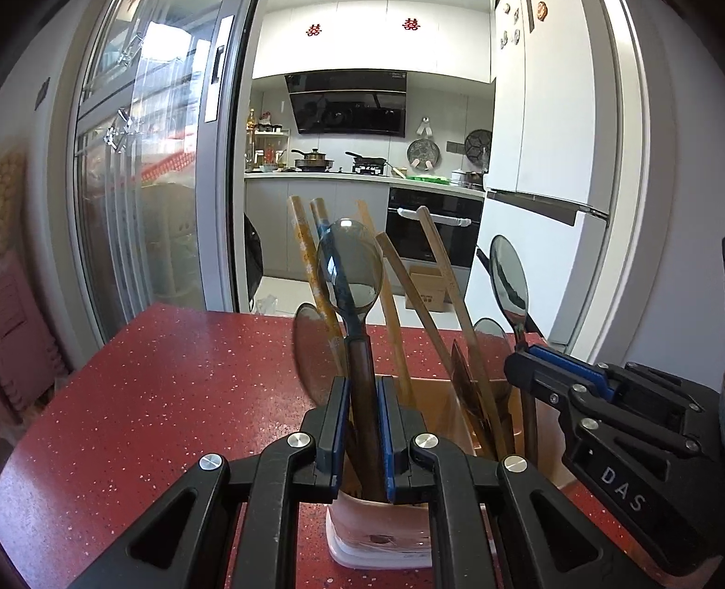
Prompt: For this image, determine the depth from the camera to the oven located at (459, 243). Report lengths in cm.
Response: 175.2 cm

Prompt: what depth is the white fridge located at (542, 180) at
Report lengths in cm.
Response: 57.0 cm

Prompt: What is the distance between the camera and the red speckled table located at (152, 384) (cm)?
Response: 27.6 cm

